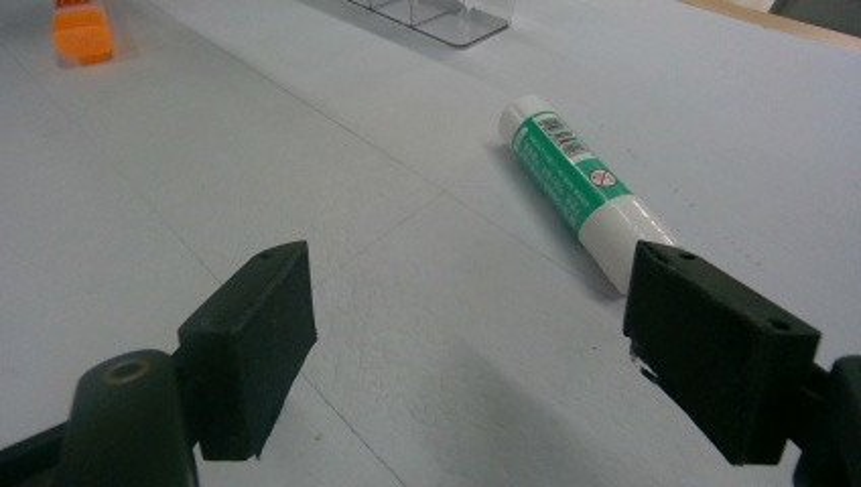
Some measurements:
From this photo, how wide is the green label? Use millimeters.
23
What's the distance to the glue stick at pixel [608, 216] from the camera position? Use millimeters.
154
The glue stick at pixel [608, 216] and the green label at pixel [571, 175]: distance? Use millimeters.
23
